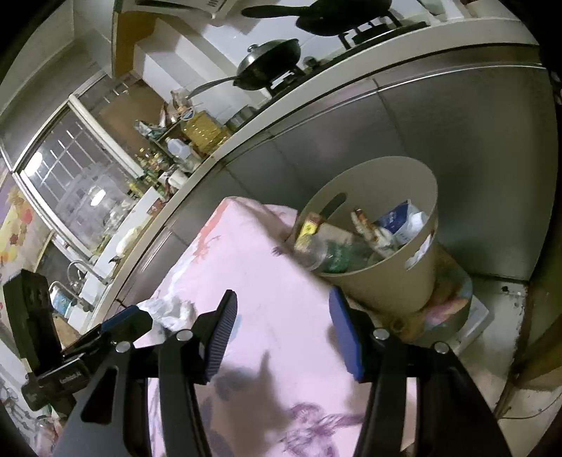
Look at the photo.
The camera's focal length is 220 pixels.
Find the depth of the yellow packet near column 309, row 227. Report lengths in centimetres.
About 26.4 centimetres

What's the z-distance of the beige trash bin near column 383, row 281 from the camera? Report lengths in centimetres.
About 20.2 centimetres

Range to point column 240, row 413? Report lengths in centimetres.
About 14.5 centimetres

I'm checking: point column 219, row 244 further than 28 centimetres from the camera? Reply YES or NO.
YES

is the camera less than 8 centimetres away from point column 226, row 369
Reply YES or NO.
NO

